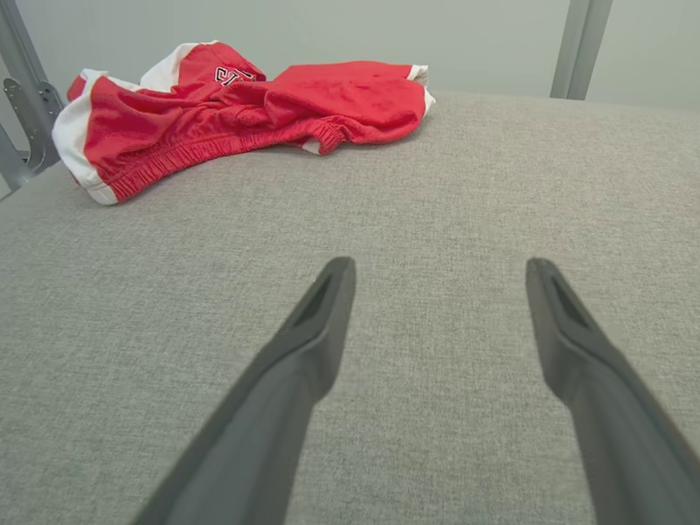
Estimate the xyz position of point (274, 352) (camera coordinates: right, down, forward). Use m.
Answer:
(-0.013, 0.016, 0.080)

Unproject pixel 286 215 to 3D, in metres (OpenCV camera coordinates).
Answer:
(-0.039, -0.030, 0.281)

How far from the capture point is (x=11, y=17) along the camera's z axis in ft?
2.719

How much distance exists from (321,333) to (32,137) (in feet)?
3.529

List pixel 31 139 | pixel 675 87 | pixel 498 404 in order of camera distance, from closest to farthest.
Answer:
1. pixel 498 404
2. pixel 675 87
3. pixel 31 139

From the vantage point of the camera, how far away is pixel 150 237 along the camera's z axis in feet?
0.915

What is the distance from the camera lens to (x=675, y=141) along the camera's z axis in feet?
1.077

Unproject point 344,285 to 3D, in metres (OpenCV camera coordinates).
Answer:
(-0.001, 0.005, 0.098)

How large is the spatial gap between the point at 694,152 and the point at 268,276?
355 millimetres

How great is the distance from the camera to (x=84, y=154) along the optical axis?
291 mm

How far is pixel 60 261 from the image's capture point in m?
0.273

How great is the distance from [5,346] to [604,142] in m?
0.419

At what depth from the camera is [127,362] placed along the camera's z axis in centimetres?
21.8

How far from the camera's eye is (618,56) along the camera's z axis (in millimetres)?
668

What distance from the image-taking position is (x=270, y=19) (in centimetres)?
75.3

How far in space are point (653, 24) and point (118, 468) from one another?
887 mm

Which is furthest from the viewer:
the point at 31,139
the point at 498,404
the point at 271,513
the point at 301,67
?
the point at 31,139

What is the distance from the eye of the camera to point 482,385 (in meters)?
0.188

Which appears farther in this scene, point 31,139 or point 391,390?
point 31,139

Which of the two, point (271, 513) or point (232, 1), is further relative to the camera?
point (232, 1)

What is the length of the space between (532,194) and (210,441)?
26.6 cm

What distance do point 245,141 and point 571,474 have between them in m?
0.310

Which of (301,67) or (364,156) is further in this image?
(301,67)
